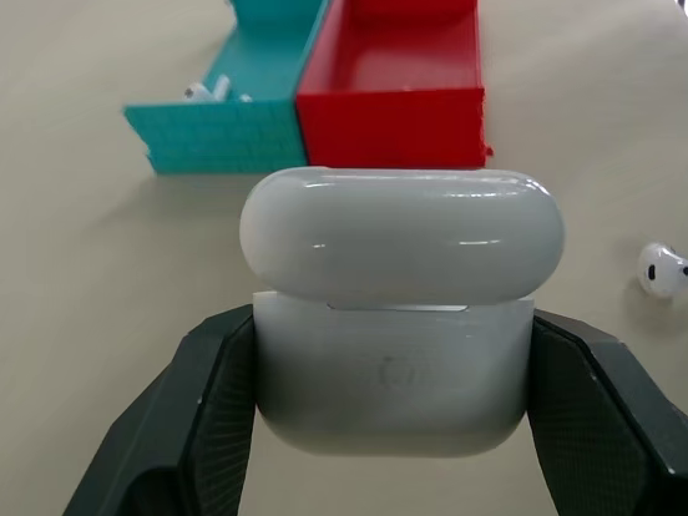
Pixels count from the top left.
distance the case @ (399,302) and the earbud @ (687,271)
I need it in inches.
7.3 in
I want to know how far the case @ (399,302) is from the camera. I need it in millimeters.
81 mm
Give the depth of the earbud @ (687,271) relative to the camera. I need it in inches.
8.2 in
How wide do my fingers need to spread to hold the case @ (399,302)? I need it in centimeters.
5.0 cm
